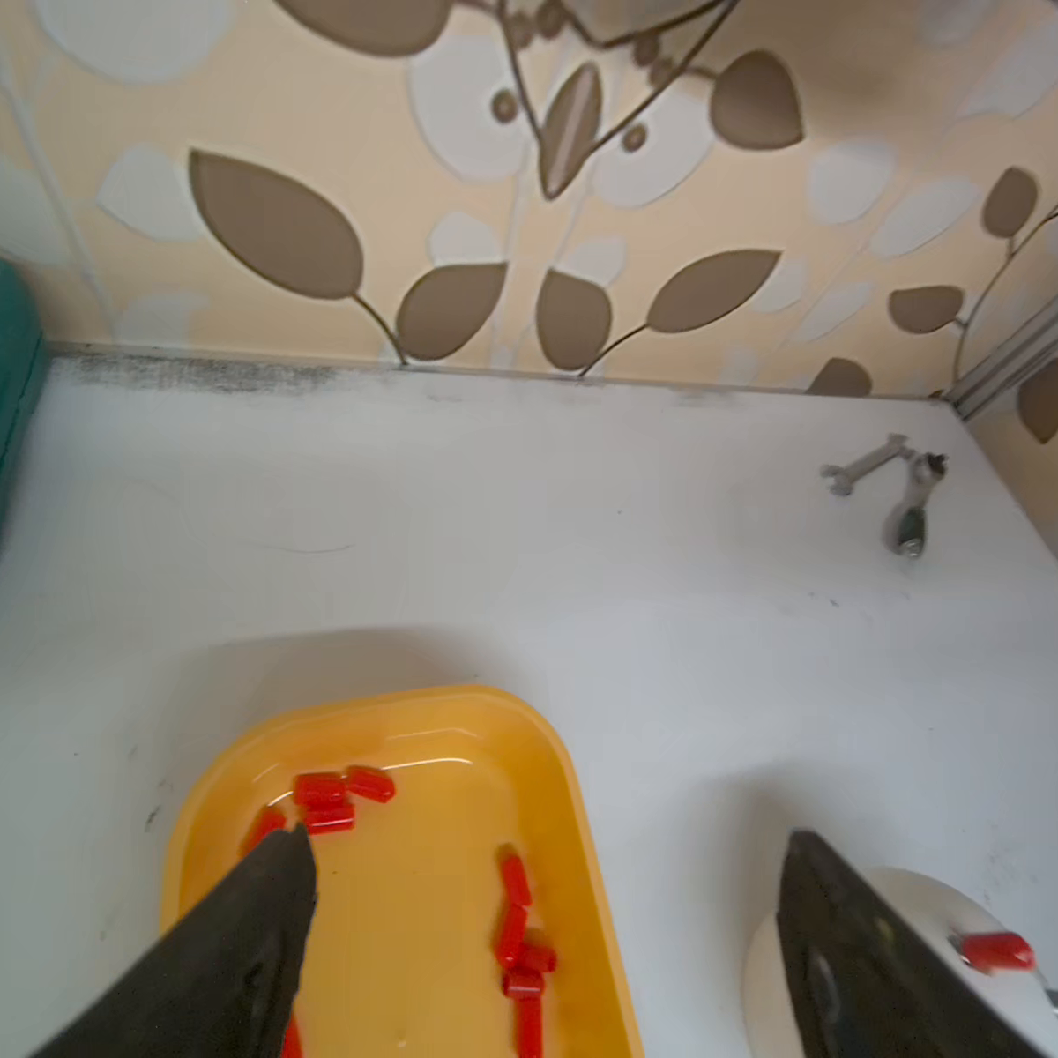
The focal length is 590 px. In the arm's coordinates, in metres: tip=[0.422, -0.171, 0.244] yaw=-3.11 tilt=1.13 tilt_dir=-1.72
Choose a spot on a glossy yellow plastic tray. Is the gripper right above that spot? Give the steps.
Glossy yellow plastic tray: pixel (402, 975)
Going straight down, the gripper lands at: (373, 941)
Offset right in the image ≈ 0.015 m
Offset up in the image ≈ -0.011 m
Image right, in the arm's axes = (cos(yaw), sin(yaw)) = (cos(-3.11), sin(-3.11)) = (-1.000, -0.032)
Image up, in the arm's axes = (-sin(yaw), cos(yaw)) = (0.032, -1.000)
Move = offset right × image right + offset up × image up = 0.015 × (-1.000, -0.032) + (-0.011) × (0.032, -1.000) = (-0.015, 0.011) m
New position = tip + move = (0.422, -0.171) + (-0.015, 0.011) = (0.407, -0.160) m
Distance to move = √((-0.015)² + 0.011²) = 0.019 m
Lined up (within 0.02 m)? 0.019 < 0.02, so yes
